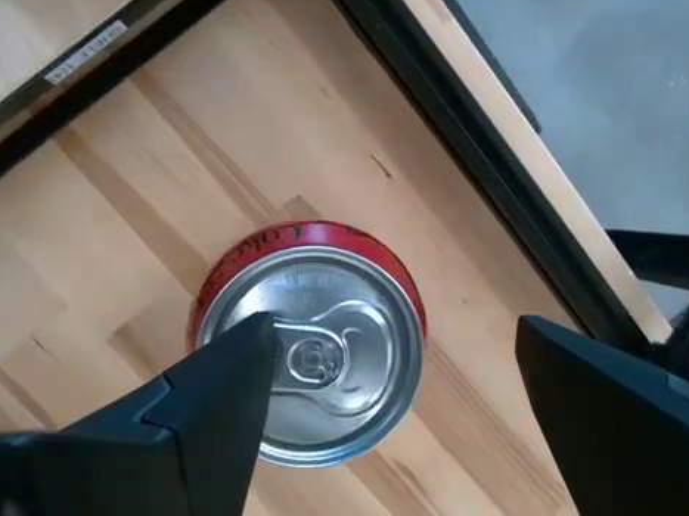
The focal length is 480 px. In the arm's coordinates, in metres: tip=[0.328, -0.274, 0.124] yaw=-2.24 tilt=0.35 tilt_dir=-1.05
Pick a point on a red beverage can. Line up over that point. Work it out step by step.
Red beverage can: pixel (309, 361)
Where the gripper would land: (402, 328)
Gap right in the image ≈ -0.022 m
Gap up in the image ≈ -0.007 m
Image right, in the arm's axes = (cos(yaw), sin(yaw)) = (cos(-2.24), sin(-2.24)) = (-0.620, -0.784)
Image up, in the arm's axes = (-sin(yaw), cos(yaw)) = (0.784, -0.620)
Move = gap right × image right + gap up × image up = -0.022 × (-0.620, -0.784) + (-0.007) × (0.784, -0.620) = (0.008, 0.022) m
Target = tip + move = (0.328, -0.274) + (0.008, 0.022) = (0.336, -0.252) m
Length of the move = √(0.008² + 0.022²) = 0.023 m
Already lined up (within 0.02 m)? 0.023 ≥ 0.02, so no
